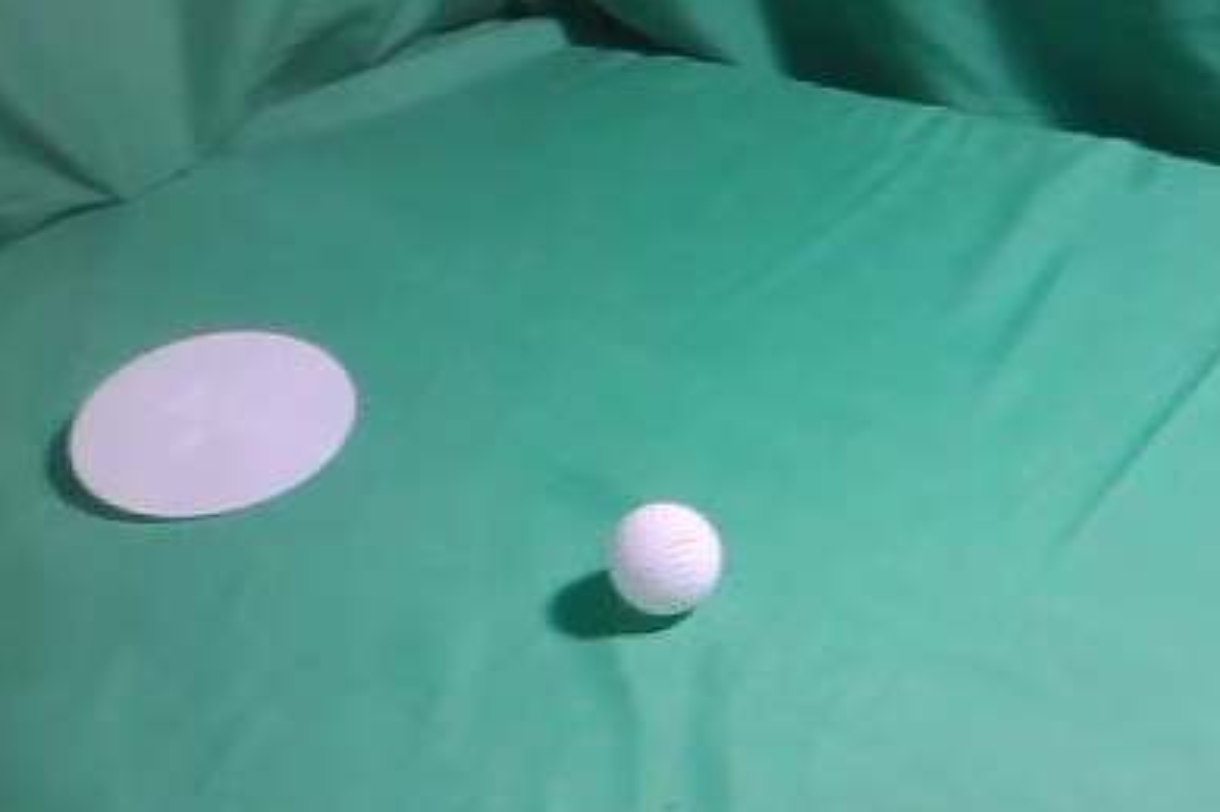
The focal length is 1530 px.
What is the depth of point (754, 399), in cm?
64.9
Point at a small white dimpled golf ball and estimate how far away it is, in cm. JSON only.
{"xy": [666, 556], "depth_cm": 53.1}
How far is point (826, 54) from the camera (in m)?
0.883
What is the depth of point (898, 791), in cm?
47.8
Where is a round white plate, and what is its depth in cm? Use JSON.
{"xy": [208, 424], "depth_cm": 67.3}
